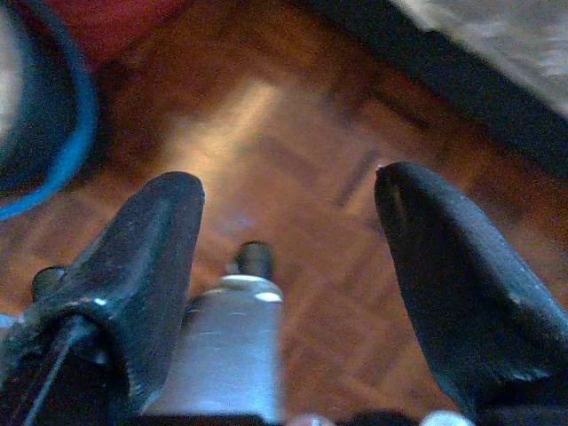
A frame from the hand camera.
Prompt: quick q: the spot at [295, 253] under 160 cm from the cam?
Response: yep

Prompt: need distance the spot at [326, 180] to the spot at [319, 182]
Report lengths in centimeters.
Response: 1.3 cm

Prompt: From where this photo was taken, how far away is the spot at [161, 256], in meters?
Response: Somewhere near 0.064 m.

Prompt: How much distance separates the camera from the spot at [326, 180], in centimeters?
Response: Maybe 67.6 cm.

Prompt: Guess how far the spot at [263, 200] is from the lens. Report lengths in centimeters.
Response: I'd estimate 66.4 cm.

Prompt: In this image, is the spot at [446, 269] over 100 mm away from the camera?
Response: nope

